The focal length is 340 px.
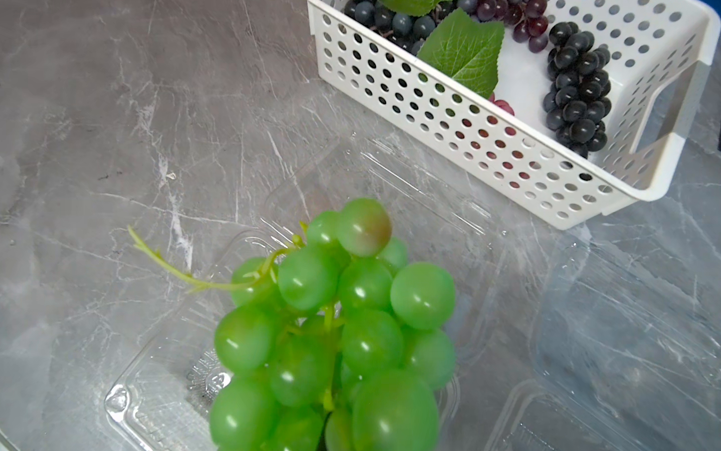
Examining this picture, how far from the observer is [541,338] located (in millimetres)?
274

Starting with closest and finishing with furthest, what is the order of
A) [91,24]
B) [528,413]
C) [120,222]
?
[528,413] < [120,222] < [91,24]

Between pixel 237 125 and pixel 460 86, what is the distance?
20.0 cm

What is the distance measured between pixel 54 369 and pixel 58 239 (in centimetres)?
9.5

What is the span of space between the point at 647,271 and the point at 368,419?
342mm

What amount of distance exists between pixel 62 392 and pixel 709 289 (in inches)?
20.66

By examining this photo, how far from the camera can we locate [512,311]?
0.28m

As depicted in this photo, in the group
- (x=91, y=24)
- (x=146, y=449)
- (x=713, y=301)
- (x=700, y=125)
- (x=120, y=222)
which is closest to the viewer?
(x=146, y=449)

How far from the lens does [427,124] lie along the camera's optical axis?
29.9 cm

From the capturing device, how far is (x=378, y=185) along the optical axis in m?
0.31

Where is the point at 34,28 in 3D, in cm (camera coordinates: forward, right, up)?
(33.6, -32.6, 18.3)

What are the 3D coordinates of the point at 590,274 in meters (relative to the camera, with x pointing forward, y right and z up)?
(0.297, 0.200, -0.040)

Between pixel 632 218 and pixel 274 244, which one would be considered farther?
pixel 632 218

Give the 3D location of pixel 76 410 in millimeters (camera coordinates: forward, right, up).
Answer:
(227, -197, -120)

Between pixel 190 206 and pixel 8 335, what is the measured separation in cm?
15.2

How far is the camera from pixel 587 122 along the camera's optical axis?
29.8cm

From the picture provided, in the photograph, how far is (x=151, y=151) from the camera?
300mm

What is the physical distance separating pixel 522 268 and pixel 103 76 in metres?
0.42

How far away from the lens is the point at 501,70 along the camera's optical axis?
1.206 ft

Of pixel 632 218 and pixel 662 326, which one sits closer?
pixel 662 326

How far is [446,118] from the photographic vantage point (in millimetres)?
279

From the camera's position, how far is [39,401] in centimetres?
22.7

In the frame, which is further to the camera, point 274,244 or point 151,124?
point 151,124
